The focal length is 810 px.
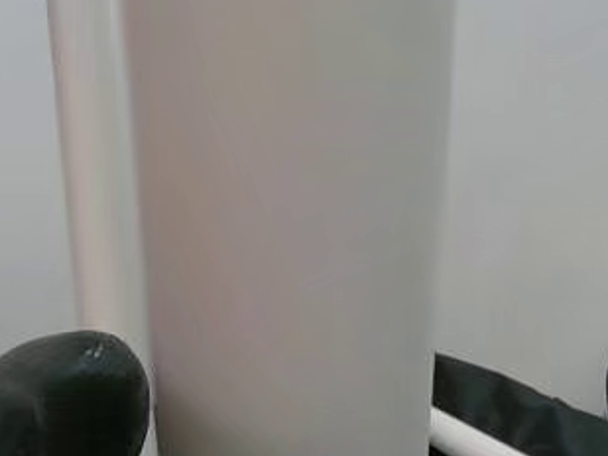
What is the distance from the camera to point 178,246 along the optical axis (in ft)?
0.30

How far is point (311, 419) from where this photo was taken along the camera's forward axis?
0.09 m

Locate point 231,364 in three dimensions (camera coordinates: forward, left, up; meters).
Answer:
(0.090, 0.008, -0.016)

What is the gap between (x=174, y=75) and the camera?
0.280 feet

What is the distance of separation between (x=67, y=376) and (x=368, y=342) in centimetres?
3.3

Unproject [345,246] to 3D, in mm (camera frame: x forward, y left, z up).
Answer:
(87, -4, -2)

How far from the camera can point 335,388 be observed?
8.9 centimetres

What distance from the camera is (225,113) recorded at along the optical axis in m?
0.08

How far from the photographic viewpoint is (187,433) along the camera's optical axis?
0.306ft

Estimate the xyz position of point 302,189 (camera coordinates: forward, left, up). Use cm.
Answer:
(8.4, 0.0, 0.4)

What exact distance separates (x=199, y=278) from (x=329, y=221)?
0.02m

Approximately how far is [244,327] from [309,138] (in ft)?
0.07

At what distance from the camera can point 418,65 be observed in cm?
8.5

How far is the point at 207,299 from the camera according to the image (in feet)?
0.29

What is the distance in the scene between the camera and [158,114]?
0.287 feet
